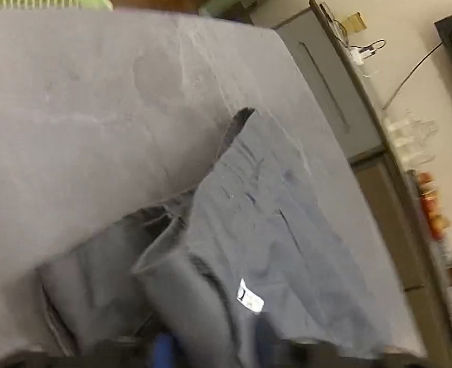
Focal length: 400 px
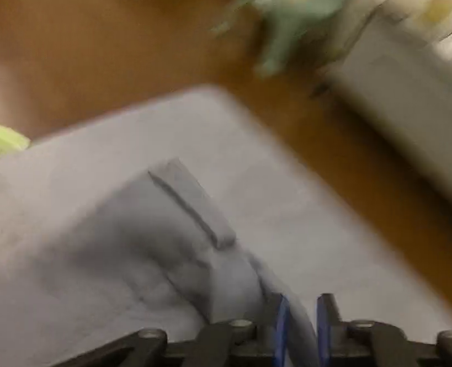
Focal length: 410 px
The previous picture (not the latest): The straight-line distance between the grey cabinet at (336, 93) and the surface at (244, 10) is 0.7 m.
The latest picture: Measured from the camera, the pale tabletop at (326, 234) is 0.4 m away.
